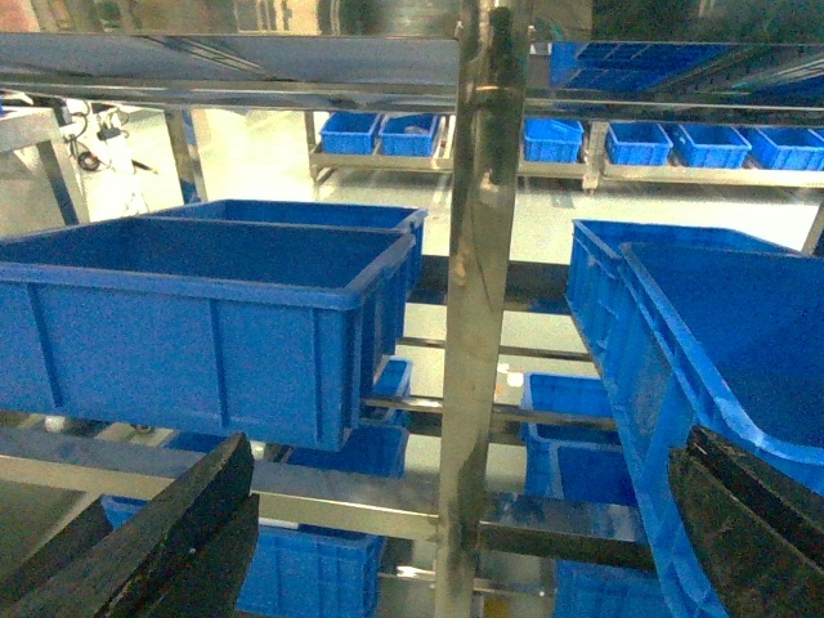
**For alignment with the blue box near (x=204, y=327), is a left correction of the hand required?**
Yes

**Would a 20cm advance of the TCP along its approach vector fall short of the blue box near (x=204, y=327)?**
Yes

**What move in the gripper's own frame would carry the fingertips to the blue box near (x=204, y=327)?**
Left by 21.4cm / down by 18.3cm / forward by 34.6cm

